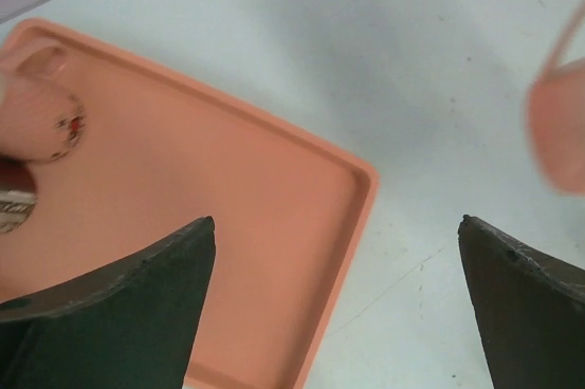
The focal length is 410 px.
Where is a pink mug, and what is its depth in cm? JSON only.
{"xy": [40, 113], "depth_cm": 29.9}
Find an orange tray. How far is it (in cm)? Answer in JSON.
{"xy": [172, 152], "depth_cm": 36.3}
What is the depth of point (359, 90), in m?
0.401
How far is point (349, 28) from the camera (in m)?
0.405
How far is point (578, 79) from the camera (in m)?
0.238
